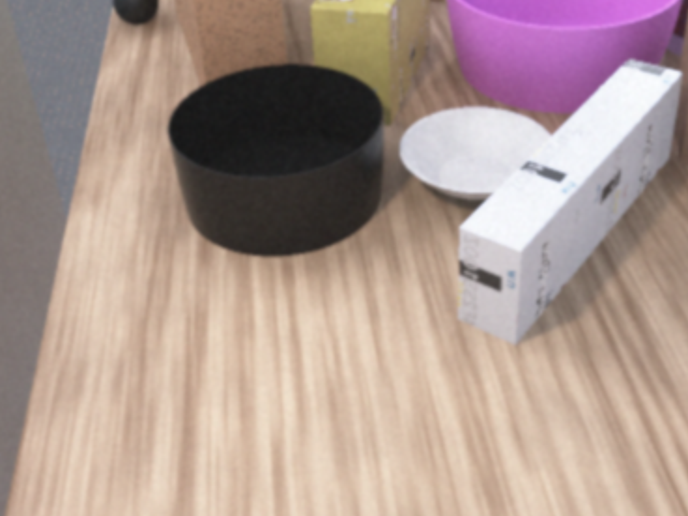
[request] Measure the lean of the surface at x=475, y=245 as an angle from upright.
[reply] 0°
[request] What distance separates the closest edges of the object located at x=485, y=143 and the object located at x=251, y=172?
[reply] 0.010 metres
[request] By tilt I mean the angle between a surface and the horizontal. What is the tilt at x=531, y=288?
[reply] 90°
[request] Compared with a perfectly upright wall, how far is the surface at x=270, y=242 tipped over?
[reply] 5°
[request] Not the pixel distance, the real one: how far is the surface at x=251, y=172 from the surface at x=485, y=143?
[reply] 0.155 metres
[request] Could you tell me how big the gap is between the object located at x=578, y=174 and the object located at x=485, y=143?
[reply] 0.009 metres
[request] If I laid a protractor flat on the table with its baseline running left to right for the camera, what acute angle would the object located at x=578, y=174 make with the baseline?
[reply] 53°
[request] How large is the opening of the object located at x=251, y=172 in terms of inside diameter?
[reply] 0.130 metres
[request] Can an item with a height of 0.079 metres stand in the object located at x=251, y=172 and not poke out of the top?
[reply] No
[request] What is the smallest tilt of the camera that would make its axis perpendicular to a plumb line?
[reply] 40°
